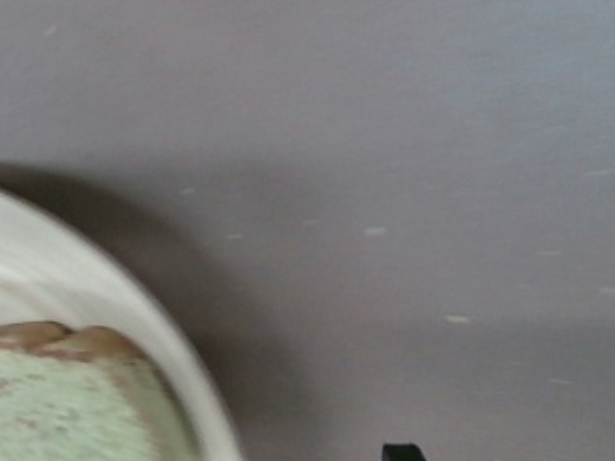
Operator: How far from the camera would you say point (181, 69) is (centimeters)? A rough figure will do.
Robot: About 28 centimeters
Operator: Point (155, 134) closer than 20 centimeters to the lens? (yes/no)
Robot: No
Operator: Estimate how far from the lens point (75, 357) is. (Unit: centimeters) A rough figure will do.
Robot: About 24 centimeters
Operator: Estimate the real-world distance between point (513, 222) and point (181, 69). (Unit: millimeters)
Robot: About 140 millimeters
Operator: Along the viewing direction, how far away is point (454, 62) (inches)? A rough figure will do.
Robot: About 11 inches
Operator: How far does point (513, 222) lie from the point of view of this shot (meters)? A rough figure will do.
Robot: About 0.28 meters
